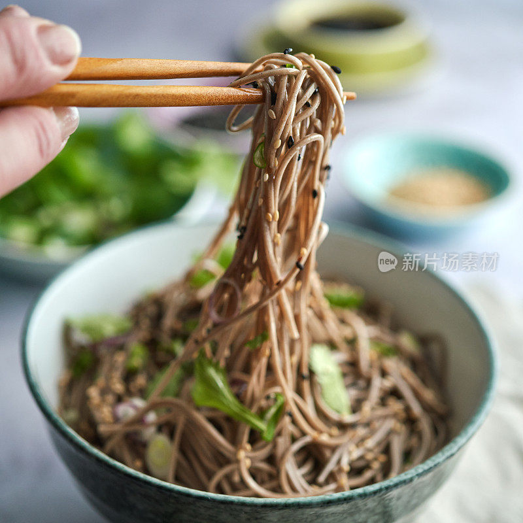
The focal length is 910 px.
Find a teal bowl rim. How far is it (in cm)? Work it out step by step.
Pixel: (272, 502)
Edge pixels: (37, 404), (491, 401)
Size in the image = sqrt((491 - 37)^2 + (404 - 401)^2) = 454 px
Actual size ≈ 14.2 cm
Distance from the camera = focal length * actual size / size in the image = 910 * 14.2 / 454 = 28.5 cm
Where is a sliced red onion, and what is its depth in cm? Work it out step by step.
Pixel: (212, 301)
Edge pixels: (215, 324), (232, 280)
Size in the image = sqrt((232 - 215)^2 + (324 - 280)^2) = 47 px
Actual size ≈ 1.6 cm
Distance from the camera = focal length * actual size / size in the image = 910 * 1.6 / 47 = 31.0 cm
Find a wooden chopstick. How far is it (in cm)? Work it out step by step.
Pixel: (151, 68)
Edge pixels: (71, 72), (249, 65)
Size in the image = sqrt((249 - 71)^2 + (72 - 65)^2) = 178 px
Actual size ≈ 5.4 cm
Distance from the camera = focal length * actual size / size in the image = 910 * 5.4 / 178 = 27.6 cm
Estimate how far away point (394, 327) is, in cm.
39.1
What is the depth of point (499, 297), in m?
0.46
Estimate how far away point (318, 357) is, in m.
0.33
